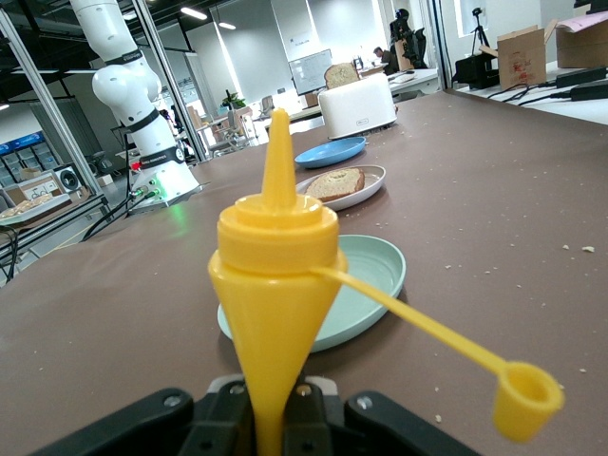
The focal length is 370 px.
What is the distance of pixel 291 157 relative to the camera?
108mm

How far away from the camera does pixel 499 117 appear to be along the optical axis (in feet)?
2.91

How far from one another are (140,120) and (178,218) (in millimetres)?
354

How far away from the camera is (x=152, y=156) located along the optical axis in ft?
3.58

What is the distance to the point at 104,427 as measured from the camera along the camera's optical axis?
9.8 cm

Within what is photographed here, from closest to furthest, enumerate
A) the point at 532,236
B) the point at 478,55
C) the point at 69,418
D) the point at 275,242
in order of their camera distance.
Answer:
the point at 275,242 < the point at 69,418 < the point at 532,236 < the point at 478,55

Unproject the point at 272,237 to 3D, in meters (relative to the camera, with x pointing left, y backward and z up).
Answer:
(0.010, -0.102, -0.002)

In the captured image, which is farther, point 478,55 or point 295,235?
point 478,55

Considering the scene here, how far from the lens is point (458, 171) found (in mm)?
630

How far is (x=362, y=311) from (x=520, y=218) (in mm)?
229

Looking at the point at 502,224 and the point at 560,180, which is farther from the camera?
the point at 560,180

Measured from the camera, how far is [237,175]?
120.0 centimetres

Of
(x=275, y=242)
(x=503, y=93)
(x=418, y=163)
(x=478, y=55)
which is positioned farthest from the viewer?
(x=478, y=55)

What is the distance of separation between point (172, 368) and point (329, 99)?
0.98 metres

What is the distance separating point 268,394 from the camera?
113 mm

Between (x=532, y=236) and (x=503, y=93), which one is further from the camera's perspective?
(x=503, y=93)

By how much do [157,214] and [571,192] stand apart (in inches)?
37.18

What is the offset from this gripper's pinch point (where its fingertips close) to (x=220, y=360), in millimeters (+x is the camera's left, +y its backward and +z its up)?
(70, -183, -64)

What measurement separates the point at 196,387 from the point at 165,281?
27.2cm

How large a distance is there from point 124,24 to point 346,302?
1.06 m

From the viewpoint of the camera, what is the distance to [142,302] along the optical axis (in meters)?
0.52

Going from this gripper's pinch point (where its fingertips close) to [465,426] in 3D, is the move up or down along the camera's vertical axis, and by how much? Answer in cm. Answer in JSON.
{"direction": "down", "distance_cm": 5.9}

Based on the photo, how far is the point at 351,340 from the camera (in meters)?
0.32

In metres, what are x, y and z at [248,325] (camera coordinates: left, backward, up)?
(0.017, -0.107, -0.028)

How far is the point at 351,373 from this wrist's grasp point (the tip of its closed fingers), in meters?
0.14

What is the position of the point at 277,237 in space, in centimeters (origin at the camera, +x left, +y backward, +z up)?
(0.8, -10.2, -0.2)

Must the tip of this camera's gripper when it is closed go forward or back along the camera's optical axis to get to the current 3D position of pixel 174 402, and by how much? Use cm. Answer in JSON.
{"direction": "back", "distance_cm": 5.5}
